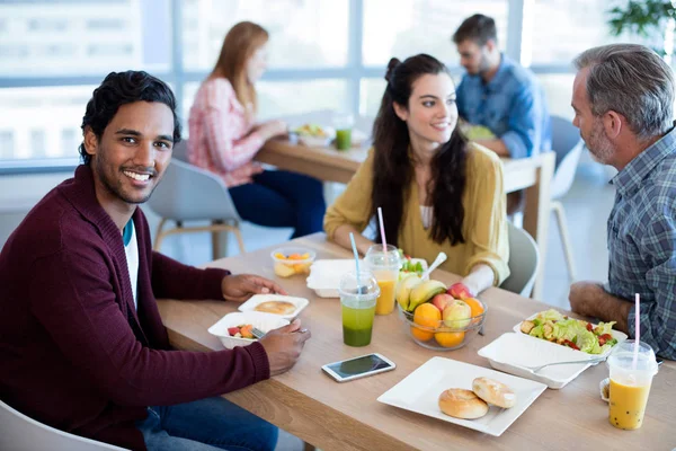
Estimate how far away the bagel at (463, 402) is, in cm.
141.9
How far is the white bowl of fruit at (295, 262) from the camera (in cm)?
213.3
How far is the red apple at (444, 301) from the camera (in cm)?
171.8
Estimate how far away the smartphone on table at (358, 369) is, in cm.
161.4
